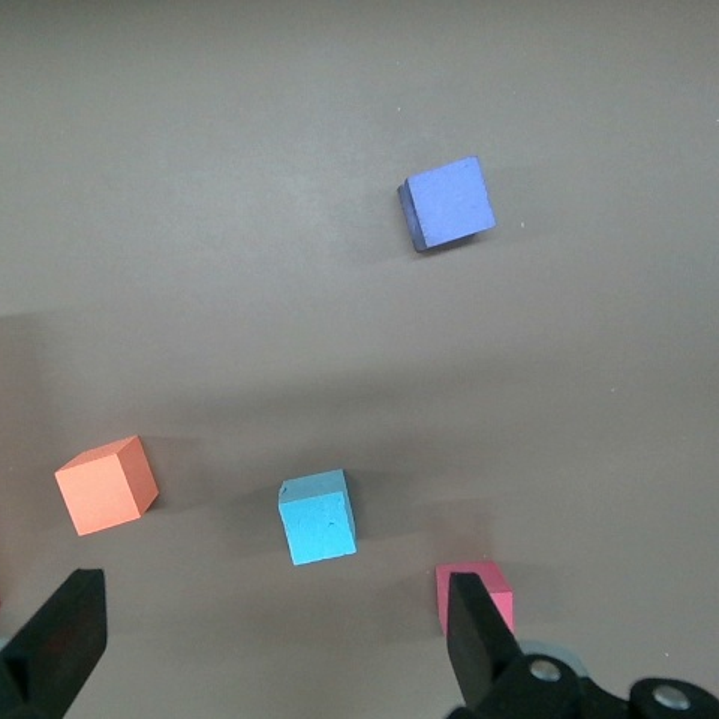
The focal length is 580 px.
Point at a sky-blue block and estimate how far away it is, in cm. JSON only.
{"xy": [313, 502], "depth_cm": 50.1}
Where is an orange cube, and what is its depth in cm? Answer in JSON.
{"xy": [107, 486], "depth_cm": 50.5}
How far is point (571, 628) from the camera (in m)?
0.586
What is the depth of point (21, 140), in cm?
52.0
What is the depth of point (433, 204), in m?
0.467
